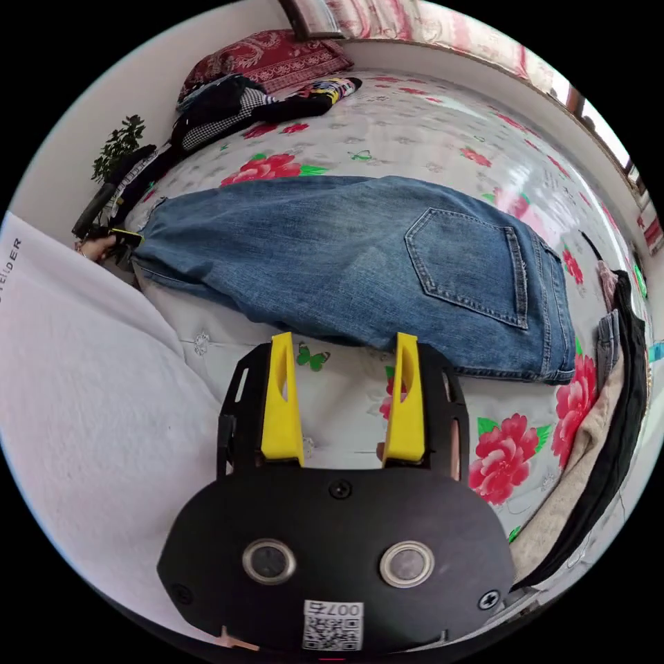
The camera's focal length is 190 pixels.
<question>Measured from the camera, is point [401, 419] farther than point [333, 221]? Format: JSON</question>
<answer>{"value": false}</answer>
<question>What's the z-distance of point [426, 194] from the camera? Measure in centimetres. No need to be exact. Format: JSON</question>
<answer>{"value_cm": 22}</answer>
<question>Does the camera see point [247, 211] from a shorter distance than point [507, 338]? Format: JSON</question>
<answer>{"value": false}</answer>
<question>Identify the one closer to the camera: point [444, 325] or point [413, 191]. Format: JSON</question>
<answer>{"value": "point [444, 325]"}</answer>
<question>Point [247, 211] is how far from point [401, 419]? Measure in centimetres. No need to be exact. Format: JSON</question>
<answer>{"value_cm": 31}</answer>
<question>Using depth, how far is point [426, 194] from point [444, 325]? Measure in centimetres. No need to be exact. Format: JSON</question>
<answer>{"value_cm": 20}</answer>
